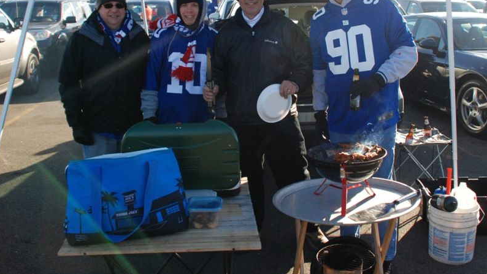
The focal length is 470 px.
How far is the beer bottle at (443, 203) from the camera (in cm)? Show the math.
Edges: (430, 199), (457, 205)
Actual span: about 20.9 cm
Span in the image = sqrt((457 - 430)^2 + (205 - 199)^2) = 28 px
Depth = focal length * actual span / span in the image = 470 * 20.9 / 28 = 350.8 cm
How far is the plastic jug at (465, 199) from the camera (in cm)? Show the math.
Edges: (464, 182), (464, 213)
Actual span: about 23.1 cm
Span in the image = 213 - 182 = 31 px
Depth = focal length * actual span / span in the image = 470 * 23.1 / 31 = 350.2 cm
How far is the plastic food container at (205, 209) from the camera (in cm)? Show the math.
Edges: (188, 208), (222, 208)
Actual span: about 18.1 cm
Span in the image = 222 - 188 = 34 px
Depth = focal length * actual span / span in the image = 470 * 18.1 / 34 = 250.2 cm
